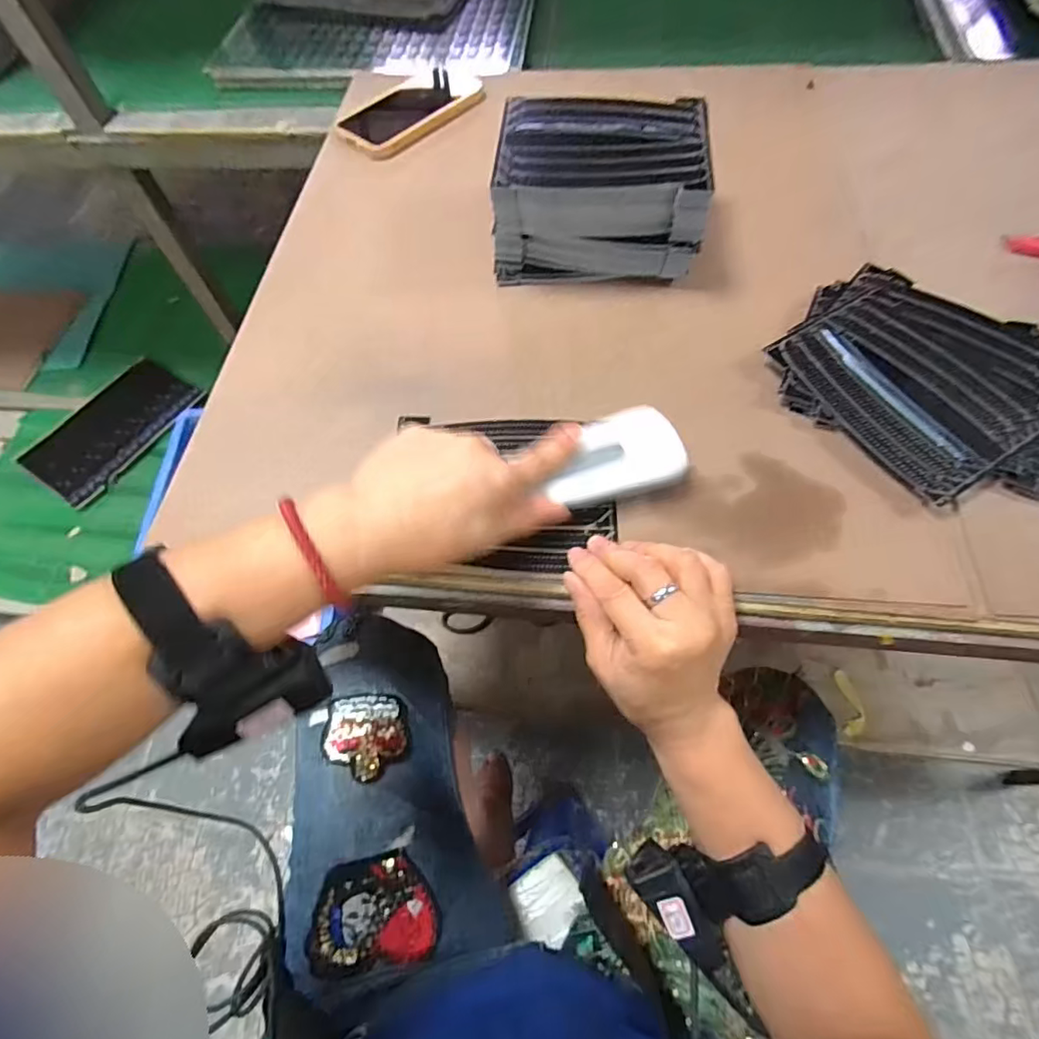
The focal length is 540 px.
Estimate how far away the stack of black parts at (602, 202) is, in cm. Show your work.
Endpoints: (491, 191), (713, 191)
True span ≈ 18.5 cm
Span in the image = 713 − 491 = 222 px
Depth = focal length × true span ÷ span in the image = 540 × 18.5 ÷ 222 = 45.0 cm
